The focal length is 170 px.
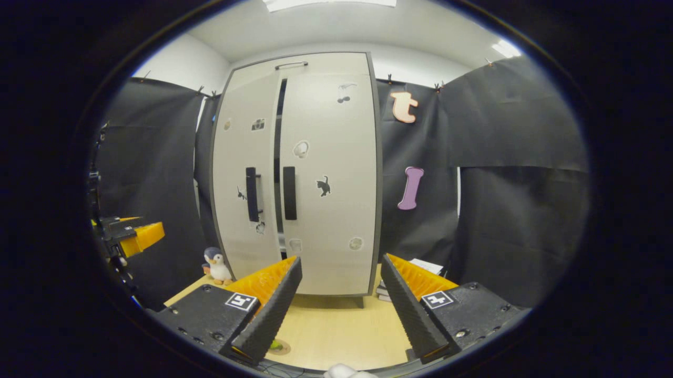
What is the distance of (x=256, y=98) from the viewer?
38.6cm

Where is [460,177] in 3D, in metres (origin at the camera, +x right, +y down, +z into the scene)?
(0.776, -0.110, 0.848)

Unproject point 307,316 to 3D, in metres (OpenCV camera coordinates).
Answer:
(-0.112, 0.536, 0.468)

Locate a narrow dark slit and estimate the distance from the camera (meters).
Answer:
(277, 157), 0.419 meters

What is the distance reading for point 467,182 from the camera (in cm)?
76.5

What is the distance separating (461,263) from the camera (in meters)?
0.749

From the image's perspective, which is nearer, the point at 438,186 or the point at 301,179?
the point at 301,179

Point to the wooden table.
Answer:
(336, 331)

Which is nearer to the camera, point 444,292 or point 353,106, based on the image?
point 444,292

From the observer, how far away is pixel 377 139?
0.410 meters

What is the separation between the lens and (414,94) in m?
0.884

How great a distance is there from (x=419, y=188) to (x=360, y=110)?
750 mm

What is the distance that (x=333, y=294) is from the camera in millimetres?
459

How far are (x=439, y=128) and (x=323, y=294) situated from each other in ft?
4.022

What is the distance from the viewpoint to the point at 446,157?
92.4cm

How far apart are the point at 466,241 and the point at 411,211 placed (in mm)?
435

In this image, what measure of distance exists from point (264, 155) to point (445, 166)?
104.8 centimetres

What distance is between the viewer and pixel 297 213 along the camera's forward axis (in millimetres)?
419

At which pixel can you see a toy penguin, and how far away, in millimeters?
(215, 265), 529 millimeters

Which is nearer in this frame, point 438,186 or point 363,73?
point 363,73

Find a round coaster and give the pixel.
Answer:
[281, 347]
